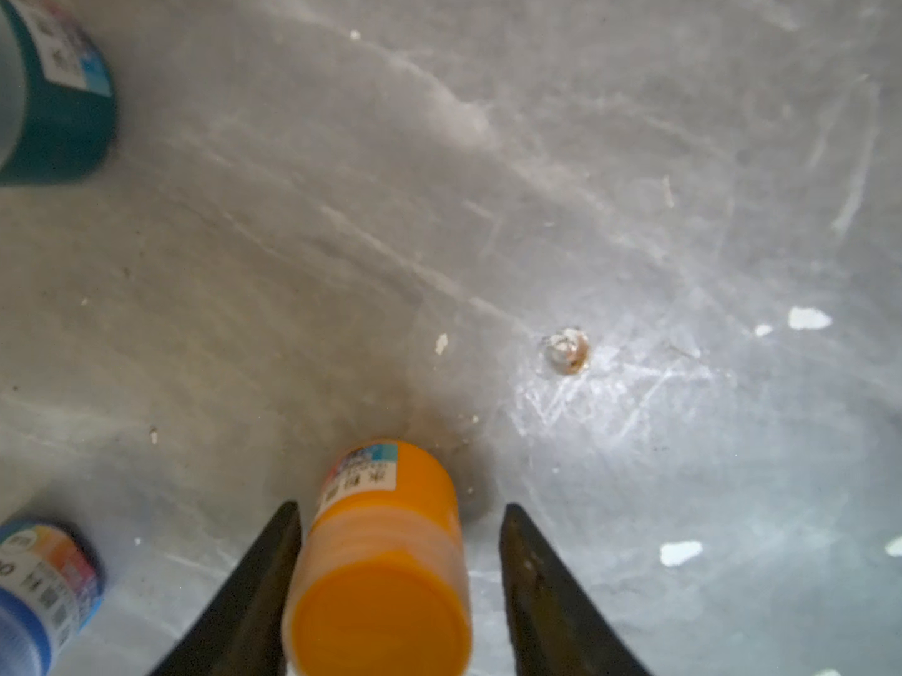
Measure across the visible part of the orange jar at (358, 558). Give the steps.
Real size: about 3.1 cm
Edges: (298, 558), (463, 558)
Size in the image = 463 - 298 = 165 px
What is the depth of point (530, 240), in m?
0.090
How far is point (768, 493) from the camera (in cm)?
10.0
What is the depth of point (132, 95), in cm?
8.7
